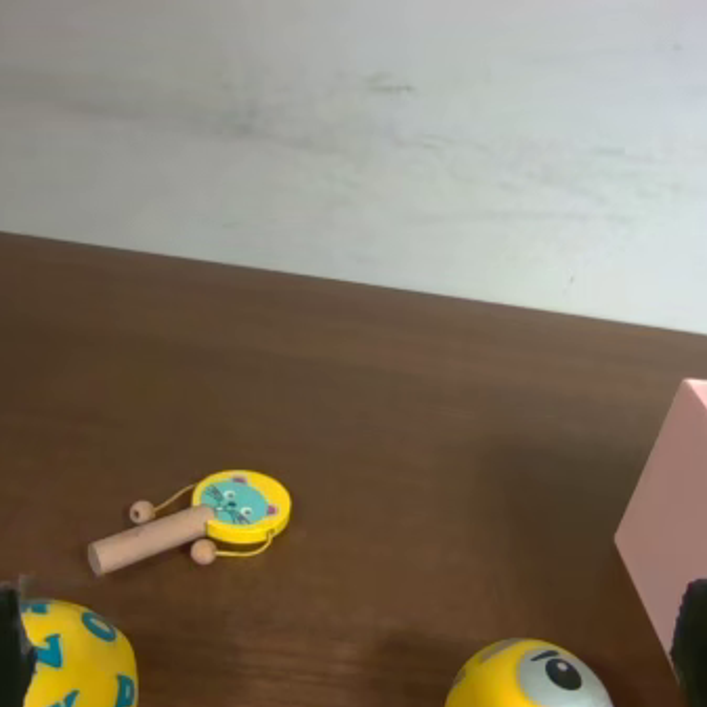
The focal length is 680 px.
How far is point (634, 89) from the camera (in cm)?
52.5
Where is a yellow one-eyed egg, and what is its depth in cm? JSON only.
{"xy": [527, 703], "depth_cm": 21.6}
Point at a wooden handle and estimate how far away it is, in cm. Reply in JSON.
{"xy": [143, 542], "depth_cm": 30.7}
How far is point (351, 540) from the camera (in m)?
0.346
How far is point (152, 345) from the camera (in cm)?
48.8
